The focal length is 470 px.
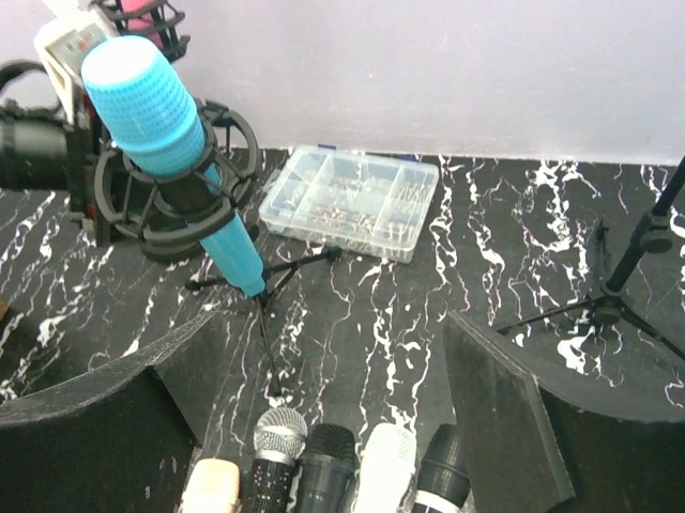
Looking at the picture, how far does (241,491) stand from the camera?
41.7 cm

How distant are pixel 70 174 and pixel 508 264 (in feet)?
1.479

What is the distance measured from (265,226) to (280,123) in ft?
0.554

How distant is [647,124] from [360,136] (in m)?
0.369

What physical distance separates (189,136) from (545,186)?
50.7 centimetres

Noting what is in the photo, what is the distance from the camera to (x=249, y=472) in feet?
1.344

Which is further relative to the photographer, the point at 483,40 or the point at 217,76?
the point at 217,76

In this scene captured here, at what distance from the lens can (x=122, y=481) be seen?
7.9cm

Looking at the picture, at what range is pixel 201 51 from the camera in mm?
621

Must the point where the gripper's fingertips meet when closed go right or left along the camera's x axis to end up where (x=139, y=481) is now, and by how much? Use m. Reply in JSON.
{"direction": "left", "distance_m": 0.029}

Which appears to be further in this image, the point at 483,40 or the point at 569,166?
the point at 569,166

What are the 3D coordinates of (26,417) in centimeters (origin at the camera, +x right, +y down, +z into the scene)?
(-4.4, 2.3, 6.4)

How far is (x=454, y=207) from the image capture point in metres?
0.607

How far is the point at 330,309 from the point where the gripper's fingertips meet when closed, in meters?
0.390

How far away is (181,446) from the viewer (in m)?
0.109

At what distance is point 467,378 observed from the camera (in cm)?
12.2

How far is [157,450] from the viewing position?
0.094m

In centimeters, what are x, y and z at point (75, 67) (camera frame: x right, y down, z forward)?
(-17.5, -12.4, 30.1)

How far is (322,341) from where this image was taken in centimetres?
51.3

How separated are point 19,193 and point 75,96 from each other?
55.0cm

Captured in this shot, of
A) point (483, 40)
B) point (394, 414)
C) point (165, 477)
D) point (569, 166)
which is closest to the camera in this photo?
point (165, 477)

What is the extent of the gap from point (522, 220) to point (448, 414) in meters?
0.267

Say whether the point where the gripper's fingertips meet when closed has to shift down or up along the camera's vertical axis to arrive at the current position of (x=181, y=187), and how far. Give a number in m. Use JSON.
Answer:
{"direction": "up", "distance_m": 0.057}

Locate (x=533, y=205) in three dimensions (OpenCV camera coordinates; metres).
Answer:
(0.244, -0.065, 0.594)

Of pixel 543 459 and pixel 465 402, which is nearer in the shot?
pixel 543 459

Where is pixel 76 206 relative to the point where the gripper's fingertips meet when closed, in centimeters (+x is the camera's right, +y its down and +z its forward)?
(-18.9, -5.6, 19.3)

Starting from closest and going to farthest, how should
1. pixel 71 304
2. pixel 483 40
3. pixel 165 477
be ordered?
pixel 165 477
pixel 483 40
pixel 71 304
